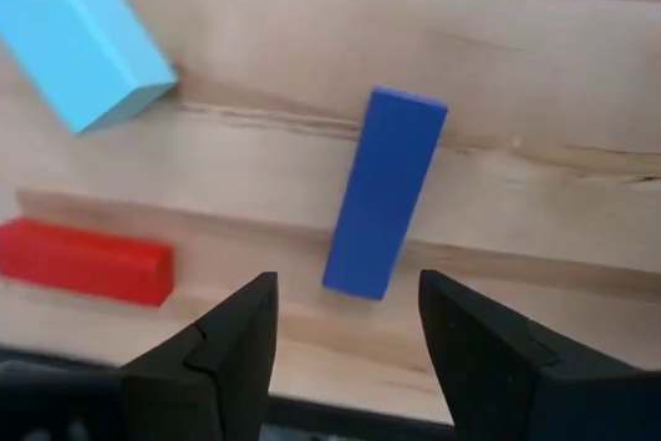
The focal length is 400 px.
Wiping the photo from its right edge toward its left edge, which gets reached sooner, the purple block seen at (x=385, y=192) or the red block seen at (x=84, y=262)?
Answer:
the purple block
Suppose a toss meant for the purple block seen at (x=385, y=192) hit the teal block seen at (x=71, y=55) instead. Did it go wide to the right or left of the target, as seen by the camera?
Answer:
left
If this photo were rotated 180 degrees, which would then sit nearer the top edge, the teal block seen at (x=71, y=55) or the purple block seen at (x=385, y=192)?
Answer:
the purple block
